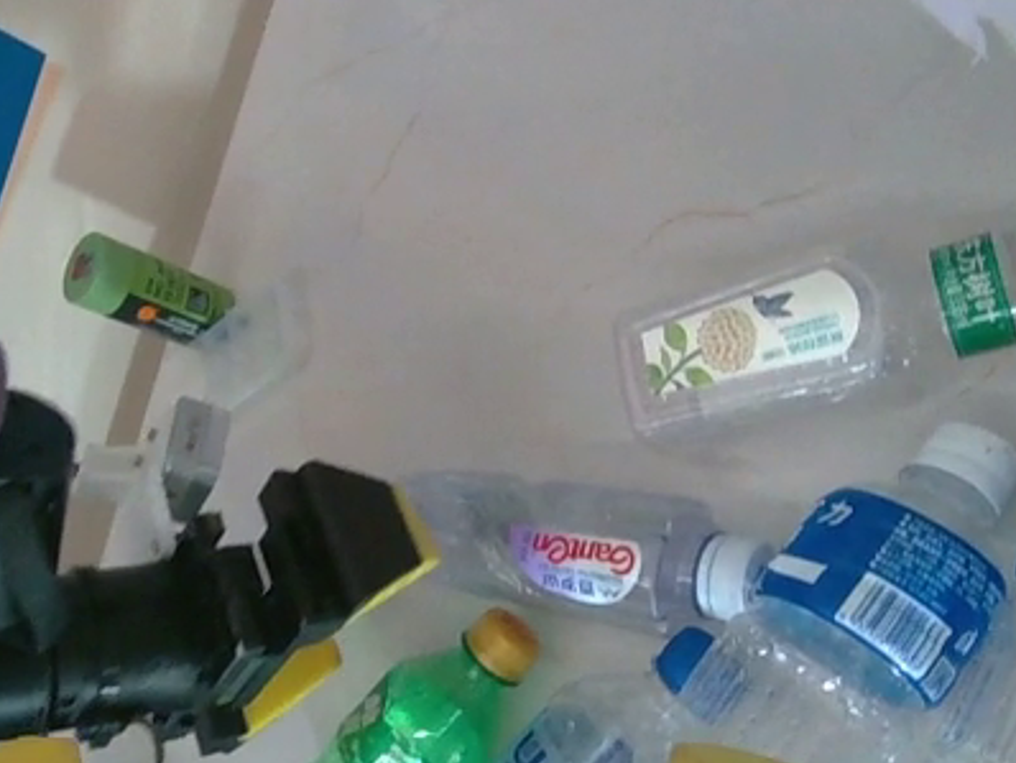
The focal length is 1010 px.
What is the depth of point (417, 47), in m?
0.637
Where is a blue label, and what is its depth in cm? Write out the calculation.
Position in the image: (866, 565)
Endpoints: (855, 635), (929, 522)
Size in the image = √((929 − 855)² + (635 − 522)²) = 135 px
Actual size ≈ 4.2 cm
Depth = focal length × actual size ÷ size in the image = 1010 × 4.2 ÷ 135 = 31.4 cm
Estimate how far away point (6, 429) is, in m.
0.299
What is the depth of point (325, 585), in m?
0.353
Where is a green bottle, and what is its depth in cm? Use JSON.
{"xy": [419, 738], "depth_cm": 42.9}
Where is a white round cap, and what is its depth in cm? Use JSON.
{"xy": [963, 450], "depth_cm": 32.8}
